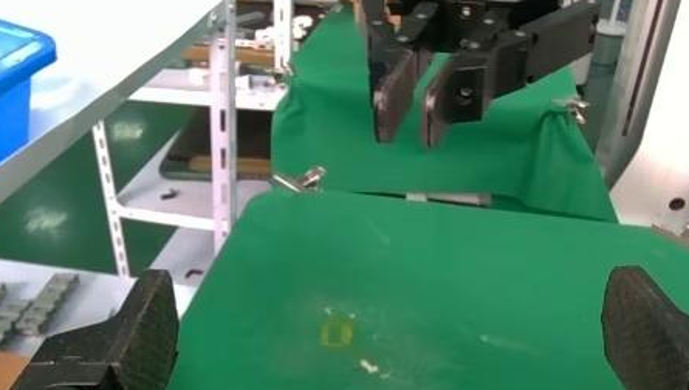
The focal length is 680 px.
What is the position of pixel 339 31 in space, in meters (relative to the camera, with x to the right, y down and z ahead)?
(-0.011, -0.379, 1.605)

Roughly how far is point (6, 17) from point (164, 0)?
146mm

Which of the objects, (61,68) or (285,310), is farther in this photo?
(285,310)

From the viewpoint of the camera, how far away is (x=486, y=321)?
0.711m

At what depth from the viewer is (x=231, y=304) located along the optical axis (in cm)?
71.6

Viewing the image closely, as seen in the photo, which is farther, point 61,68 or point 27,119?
point 61,68

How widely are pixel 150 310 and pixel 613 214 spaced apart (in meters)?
1.315

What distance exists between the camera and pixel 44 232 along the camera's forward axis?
7.085 ft

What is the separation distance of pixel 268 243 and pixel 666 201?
5.128ft

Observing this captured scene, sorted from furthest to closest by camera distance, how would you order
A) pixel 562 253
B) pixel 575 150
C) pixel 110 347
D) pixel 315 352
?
pixel 575 150 → pixel 562 253 → pixel 315 352 → pixel 110 347

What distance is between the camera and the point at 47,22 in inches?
24.26

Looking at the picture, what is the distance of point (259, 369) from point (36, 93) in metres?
0.314

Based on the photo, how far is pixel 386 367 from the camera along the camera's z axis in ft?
2.110

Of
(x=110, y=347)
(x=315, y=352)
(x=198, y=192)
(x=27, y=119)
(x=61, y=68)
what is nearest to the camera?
(x=110, y=347)

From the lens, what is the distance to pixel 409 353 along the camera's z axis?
662mm

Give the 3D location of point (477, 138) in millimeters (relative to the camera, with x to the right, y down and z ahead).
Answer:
(265, -111, 1356)

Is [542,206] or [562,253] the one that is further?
[542,206]

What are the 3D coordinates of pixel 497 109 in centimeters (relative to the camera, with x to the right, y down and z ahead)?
(29.6, -16.4, 131.7)

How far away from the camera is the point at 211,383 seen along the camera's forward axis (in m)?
0.614

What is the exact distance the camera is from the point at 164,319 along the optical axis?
5.72 inches

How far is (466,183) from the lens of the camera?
141.5cm

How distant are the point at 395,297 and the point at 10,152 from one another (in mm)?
445

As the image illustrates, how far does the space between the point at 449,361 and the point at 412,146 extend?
773 millimetres
